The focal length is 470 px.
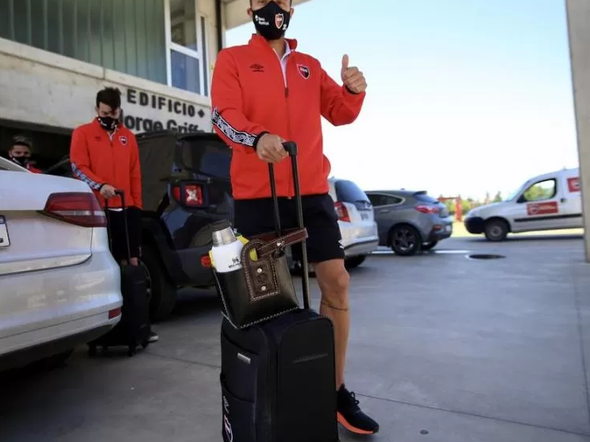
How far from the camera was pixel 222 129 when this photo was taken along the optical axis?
5.78ft

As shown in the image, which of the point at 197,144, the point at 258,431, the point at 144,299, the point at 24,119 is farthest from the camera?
the point at 24,119

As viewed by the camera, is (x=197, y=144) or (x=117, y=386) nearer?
(x=117, y=386)

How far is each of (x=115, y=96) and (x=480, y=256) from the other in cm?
674

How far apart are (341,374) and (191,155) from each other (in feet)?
7.89

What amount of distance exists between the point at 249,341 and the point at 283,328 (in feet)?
0.41

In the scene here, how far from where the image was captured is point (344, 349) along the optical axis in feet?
6.65

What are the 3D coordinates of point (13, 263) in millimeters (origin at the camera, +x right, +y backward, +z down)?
(-1164, -1895, 177)

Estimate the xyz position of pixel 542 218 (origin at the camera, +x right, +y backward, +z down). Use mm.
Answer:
(5623, -10947, -61)

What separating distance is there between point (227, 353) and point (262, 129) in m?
0.79

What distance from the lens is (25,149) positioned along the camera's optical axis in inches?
161

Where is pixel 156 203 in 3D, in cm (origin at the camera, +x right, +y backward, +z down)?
(-115, -384, -15)

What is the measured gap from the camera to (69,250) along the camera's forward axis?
85.4 inches

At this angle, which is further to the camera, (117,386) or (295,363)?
(117,386)

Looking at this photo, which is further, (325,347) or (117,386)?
(117,386)

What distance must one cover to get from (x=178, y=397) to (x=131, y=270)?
3.41 feet

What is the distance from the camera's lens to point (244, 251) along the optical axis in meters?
1.47

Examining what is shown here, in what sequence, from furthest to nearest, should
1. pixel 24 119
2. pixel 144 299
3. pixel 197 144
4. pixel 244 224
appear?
1. pixel 24 119
2. pixel 197 144
3. pixel 144 299
4. pixel 244 224

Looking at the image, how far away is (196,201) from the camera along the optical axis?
12.1 feet

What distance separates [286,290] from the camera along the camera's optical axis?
1556mm

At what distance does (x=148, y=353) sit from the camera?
318cm

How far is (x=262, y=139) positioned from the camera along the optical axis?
1.58 metres

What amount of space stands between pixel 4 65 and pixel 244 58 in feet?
19.5
